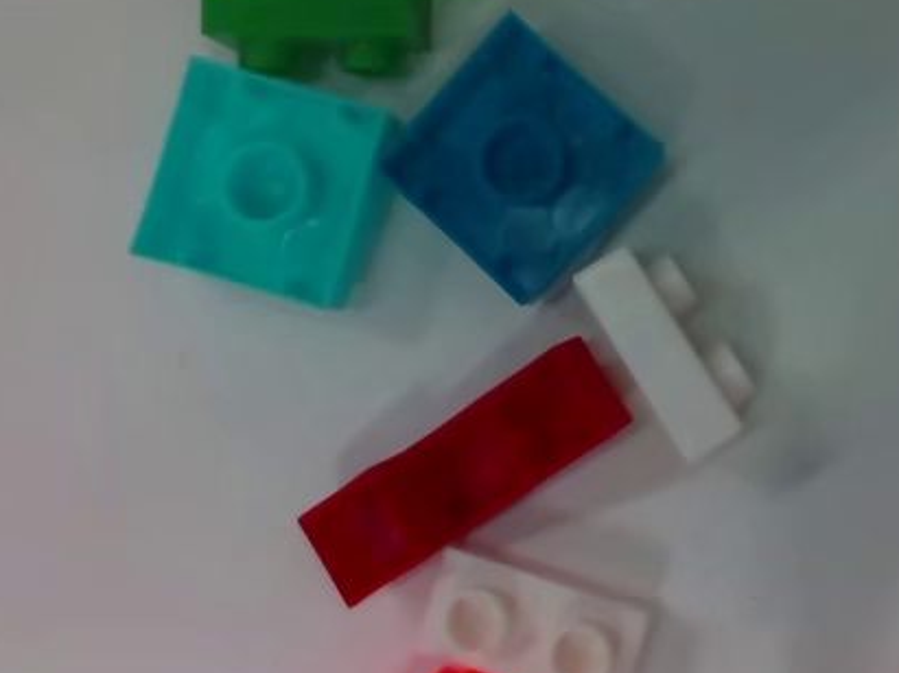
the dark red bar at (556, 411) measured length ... 48 mm
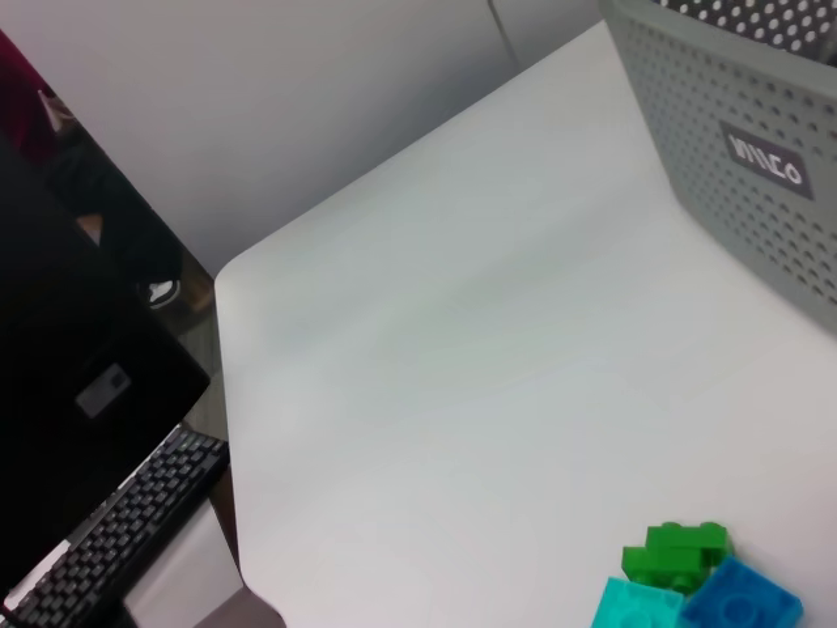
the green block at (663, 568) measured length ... 32 mm
